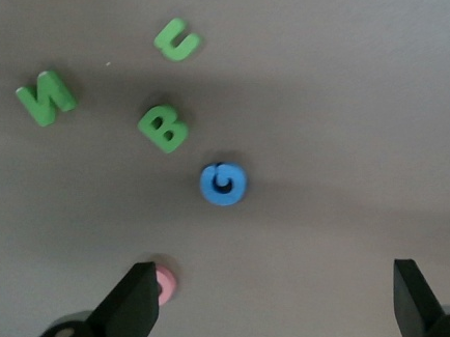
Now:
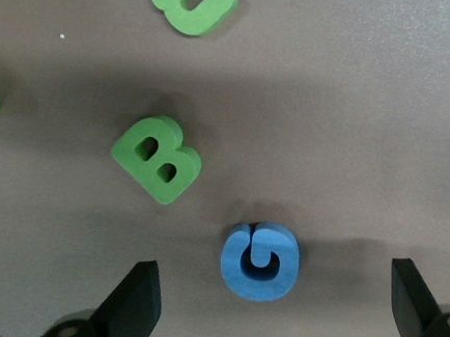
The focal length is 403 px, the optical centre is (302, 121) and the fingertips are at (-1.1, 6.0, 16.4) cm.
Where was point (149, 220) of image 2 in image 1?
[160, 162]
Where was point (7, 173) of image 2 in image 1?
[82, 140]
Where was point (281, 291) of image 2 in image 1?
[234, 200]
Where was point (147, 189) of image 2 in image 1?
[158, 145]
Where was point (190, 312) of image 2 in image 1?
[183, 215]
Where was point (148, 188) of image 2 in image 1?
[158, 144]
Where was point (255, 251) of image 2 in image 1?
[218, 177]
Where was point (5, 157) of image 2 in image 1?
[80, 131]
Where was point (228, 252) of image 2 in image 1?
[204, 178]
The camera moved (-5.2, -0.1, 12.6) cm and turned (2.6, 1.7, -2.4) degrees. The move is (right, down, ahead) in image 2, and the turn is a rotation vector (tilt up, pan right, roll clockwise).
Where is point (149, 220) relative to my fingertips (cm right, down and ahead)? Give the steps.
Match in image 1: (160, 162)
Lens distortion: small
With the camera's turn undone = (160, 162) rotated by (-2.6, -1.7, 2.4) degrees = (144, 175)
Disparity in y = 175 - 220 = -45 px
Pixels from centre = 175 - 121 = 54 px
Depth = (focal length * move down - pixels from centre * move ahead) / disparity = (403 * (-0.1) - 54 * 12.6) / (-45) = (-40.3 - 680.4) / (-45) = -720.7 / (-45) = 16.0 cm
Right of the camera = (x - centre x) * depth / focal length = (149 - 302) * 16.0 / 403 = -6.1 cm
Down from the camera = (y - centre y) * depth / focal length = (220 - 121) * 16.0 / 403 = 3.9 cm
From the fingertips = (right, down, depth) - fingertips = (-6.1, 3.9, 16.0) - (-1.1, 6.0, 16.4) = (-5.0, -2.1, -0.4) cm
Would closing now pinch that exact spot? no
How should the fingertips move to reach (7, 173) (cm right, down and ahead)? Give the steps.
Match in image 1: (82, 140)
Lens distortion: small
With the camera's turn undone = (82, 140) rotated by (-2.6, -1.7, 2.4) degrees = (65, 149)
Disparity in x = 65 - 7 = 58 px
Pixels from centre = 65 - 302 = -237 px
Depth = (focal length * move right - pixels from centre * move ahead) / disparity = (403 * (-5.2) - (-237) * 12.6) / 58 = (-2095.6 - (-2986.2)) / 58 = 890.6 / 58 = 15.4 cm
Right of the camera = (x - centre x) * depth / focal length = (7 - 302) * 15.4 / 403 = -11.3 cm
Down from the camera = (y - centre y) * depth / focal length = (173 - 121) * 15.4 / 403 = 2.0 cm
From the fingertips = (right, down, depth) - fingertips = (-11.3, 2.0, 15.4) - (-1.1, 6.0, 16.4) = (-10.2, -4.0, -1.0) cm
Would closing now pinch that exact spot? no
